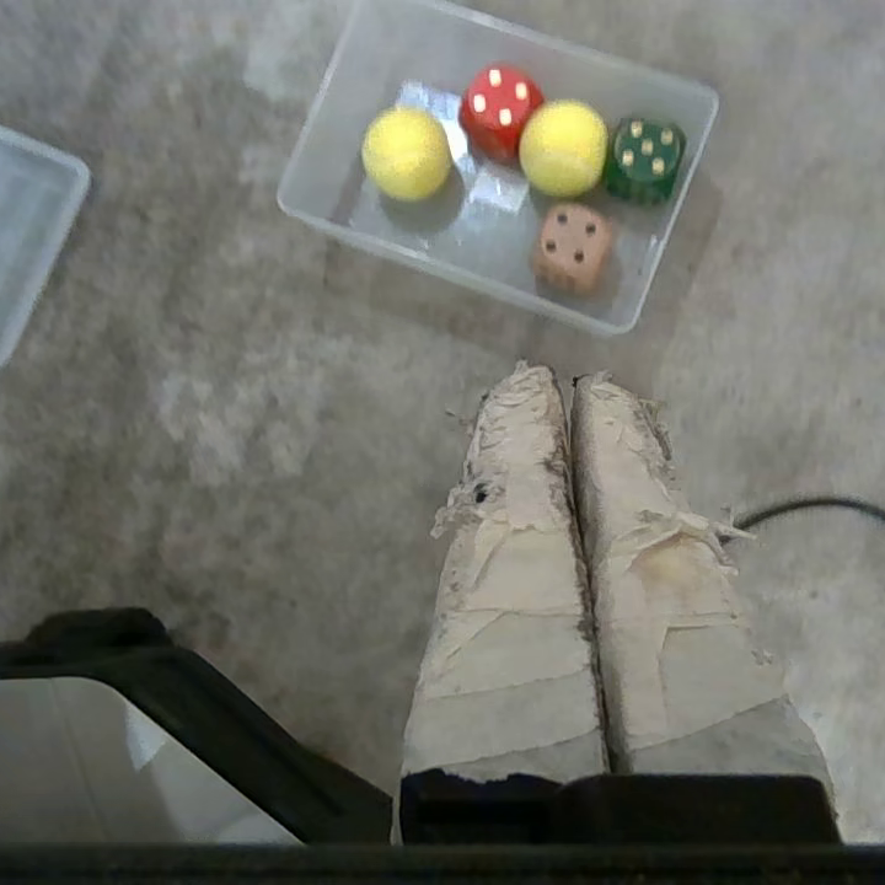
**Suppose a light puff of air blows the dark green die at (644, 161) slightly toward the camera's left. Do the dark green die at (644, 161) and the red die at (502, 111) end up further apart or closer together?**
Closer together

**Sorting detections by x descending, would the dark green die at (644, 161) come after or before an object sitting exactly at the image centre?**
Before

